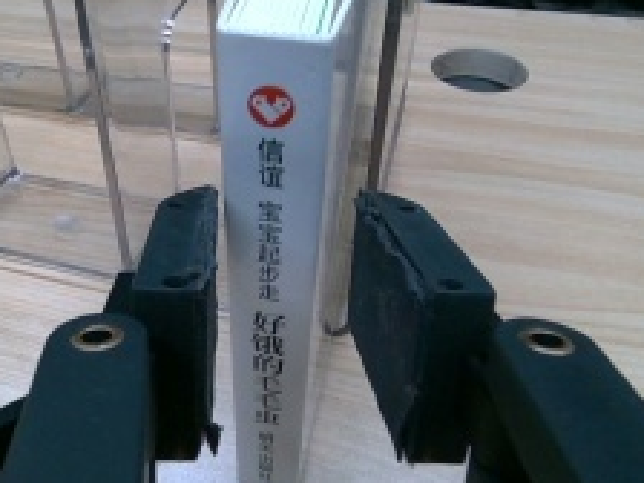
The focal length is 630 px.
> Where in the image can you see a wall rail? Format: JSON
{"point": null}
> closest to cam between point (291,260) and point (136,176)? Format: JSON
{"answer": "point (291,260)"}
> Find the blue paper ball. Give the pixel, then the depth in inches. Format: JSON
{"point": null, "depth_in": null}
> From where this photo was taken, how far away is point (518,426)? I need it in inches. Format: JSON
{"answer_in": 2.6}
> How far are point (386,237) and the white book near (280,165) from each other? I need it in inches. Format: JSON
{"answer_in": 0.7}
